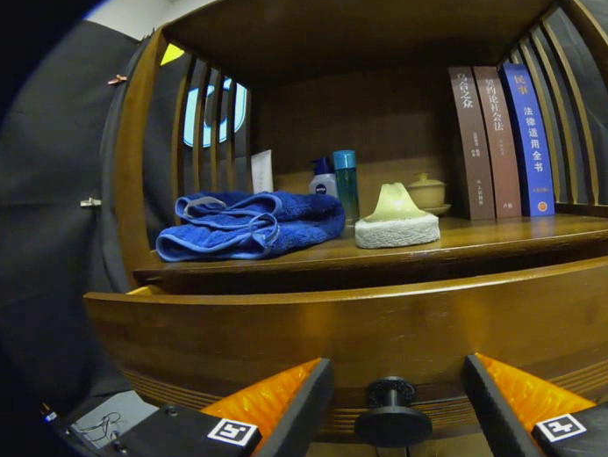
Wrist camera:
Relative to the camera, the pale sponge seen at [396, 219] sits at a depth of 22.0 cm.
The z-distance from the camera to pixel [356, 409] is 13.1 cm.
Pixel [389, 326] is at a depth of 12.5 cm.
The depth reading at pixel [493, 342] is 11.0 cm.
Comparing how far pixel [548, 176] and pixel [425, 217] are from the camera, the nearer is pixel [425, 217].
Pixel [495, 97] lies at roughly 30.2 cm from the camera.
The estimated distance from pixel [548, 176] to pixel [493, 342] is 31.6 cm.
